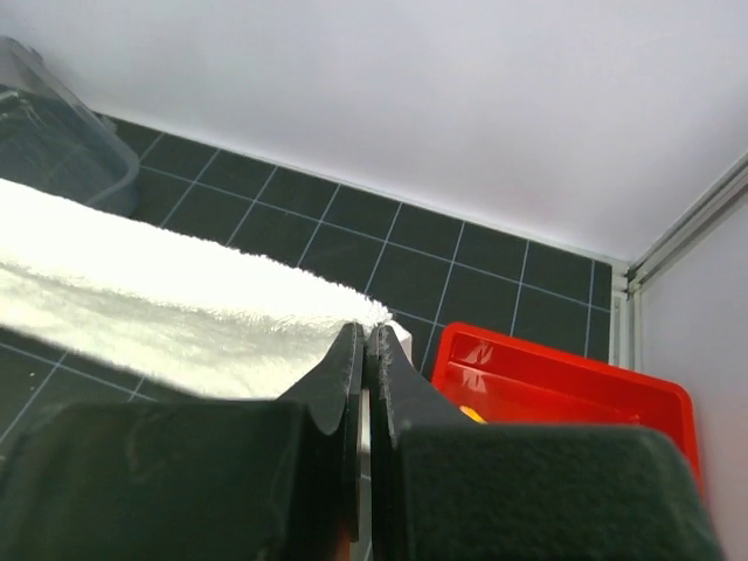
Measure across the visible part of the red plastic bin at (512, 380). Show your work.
Actual size ≈ 28.8 cm
Edges: (437, 360), (695, 436)
Apparent size = √((695 − 437)² + (436 − 360)²) = 269 px
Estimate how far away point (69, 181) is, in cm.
70.1
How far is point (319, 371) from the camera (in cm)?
10.1
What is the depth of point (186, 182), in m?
0.722
